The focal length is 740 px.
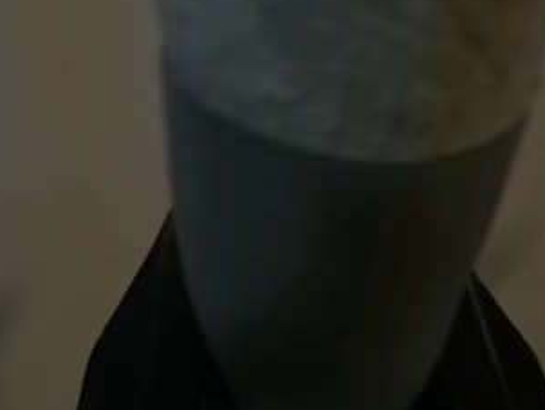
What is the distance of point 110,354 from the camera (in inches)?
2.83

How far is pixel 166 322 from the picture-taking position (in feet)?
0.221

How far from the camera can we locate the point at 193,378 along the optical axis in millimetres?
65

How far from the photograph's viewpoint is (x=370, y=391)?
0.221 feet

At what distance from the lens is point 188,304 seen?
6.8cm

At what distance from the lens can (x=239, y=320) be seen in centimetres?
6.3

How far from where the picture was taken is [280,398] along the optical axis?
0.067 meters

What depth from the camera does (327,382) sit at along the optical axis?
0.067 metres
